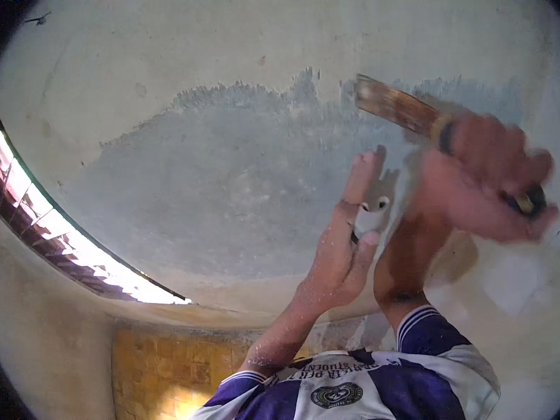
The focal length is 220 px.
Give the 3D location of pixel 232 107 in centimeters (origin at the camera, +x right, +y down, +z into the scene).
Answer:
(-4.9, -10.3, 19.7)

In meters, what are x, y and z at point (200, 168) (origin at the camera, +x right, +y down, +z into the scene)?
(-0.103, -0.053, 0.259)

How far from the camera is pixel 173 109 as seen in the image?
0.189m

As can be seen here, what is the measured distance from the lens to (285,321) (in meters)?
0.288

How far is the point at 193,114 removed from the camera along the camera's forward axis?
197 millimetres

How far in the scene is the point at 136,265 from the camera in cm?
47.4

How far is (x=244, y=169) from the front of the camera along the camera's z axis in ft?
0.874

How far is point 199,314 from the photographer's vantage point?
2.860 ft

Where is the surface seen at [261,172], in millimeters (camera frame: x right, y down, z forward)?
(-24, -48, 274)

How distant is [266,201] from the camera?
1.037 ft

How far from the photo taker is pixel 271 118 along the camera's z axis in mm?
211

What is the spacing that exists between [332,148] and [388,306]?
0.888ft

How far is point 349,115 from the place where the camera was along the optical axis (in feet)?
0.686
